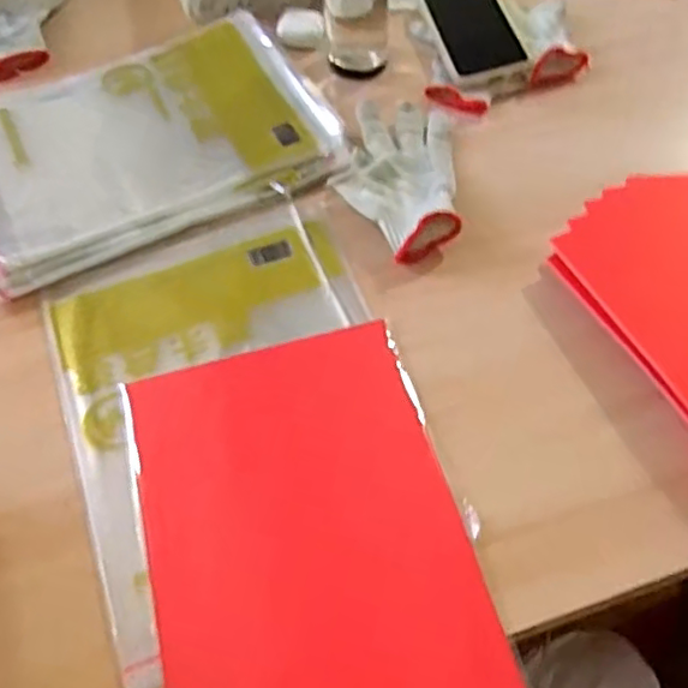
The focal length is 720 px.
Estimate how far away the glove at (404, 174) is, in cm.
65.4
